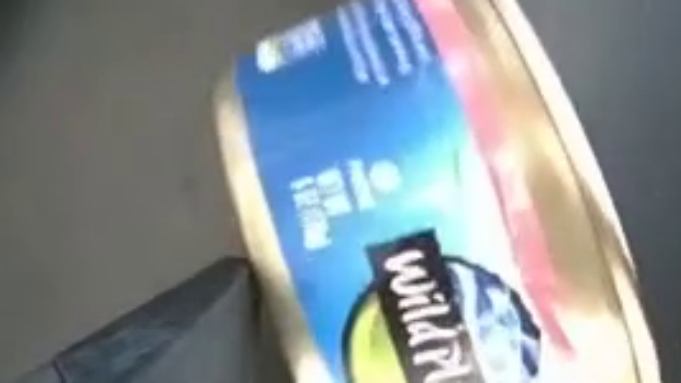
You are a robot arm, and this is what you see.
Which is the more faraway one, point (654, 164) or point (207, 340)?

point (654, 164)

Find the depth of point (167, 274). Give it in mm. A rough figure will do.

182 millimetres

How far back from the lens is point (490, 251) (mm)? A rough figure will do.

96 millimetres

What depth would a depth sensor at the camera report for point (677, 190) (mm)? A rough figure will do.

182 millimetres

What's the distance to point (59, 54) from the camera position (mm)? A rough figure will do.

189 millimetres

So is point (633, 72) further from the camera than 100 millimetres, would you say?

yes

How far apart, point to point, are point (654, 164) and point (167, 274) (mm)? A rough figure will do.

110 millimetres

